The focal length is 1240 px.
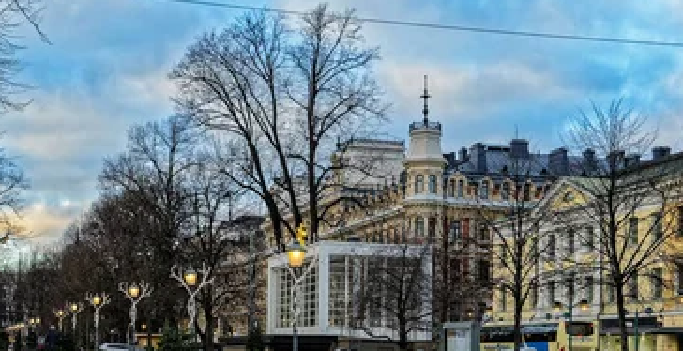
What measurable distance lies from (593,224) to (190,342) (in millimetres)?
41597

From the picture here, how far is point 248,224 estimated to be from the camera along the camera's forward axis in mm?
77255

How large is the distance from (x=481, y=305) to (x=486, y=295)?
281 centimetres

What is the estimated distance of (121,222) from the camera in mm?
78732

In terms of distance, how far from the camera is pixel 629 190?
5220 centimetres

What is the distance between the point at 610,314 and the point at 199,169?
25079 mm

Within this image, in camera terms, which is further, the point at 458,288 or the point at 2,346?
the point at 458,288

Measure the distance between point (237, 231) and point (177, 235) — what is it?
7.62 m

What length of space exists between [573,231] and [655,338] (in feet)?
71.7

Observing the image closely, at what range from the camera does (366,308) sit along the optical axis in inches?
1972

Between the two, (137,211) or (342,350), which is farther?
(137,211)

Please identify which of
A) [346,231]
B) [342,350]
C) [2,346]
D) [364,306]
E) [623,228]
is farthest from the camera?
[346,231]

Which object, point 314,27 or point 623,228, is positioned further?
point 623,228

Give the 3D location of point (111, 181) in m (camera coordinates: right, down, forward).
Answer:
(-14.13, 0.35, 75.91)

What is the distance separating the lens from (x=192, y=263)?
242 feet

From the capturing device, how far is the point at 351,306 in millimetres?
51844

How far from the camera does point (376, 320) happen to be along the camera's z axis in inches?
2054

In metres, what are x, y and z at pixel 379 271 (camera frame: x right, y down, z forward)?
(1.54, 3.84, 50.02)

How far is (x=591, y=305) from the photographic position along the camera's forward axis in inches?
2899

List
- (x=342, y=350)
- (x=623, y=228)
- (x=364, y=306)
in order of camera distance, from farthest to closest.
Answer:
(x=623, y=228)
(x=364, y=306)
(x=342, y=350)

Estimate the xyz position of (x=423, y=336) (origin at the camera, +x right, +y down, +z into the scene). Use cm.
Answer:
(354, 702, 5434)

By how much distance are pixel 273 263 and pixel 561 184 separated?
1864cm

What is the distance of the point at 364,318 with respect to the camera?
50.5 m
